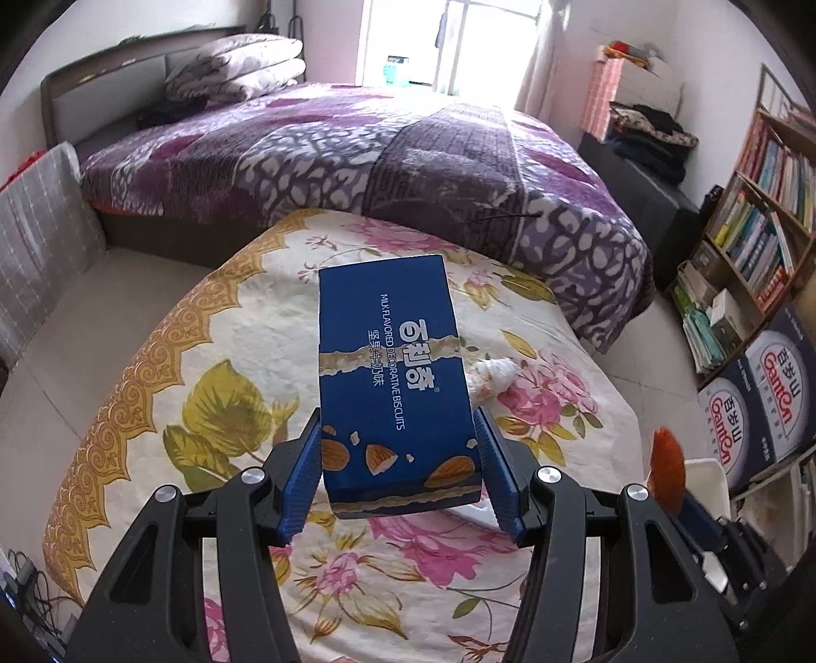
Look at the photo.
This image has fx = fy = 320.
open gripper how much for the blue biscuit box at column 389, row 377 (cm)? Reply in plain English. The true width of the blue biscuit box at column 389, row 377 is 5.3 cm.
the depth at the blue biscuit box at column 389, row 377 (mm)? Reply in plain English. Along the camera's viewing axis, the blue biscuit box at column 389, row 377 is 111 mm out.
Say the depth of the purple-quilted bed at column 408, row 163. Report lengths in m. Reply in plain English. The estimated depth of the purple-quilted bed at column 408, row 163 from the camera is 0.477 m.
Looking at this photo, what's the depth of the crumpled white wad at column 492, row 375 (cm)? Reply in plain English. The distance between the lens and the crumpled white wad at column 492, row 375 is 29.6 cm.
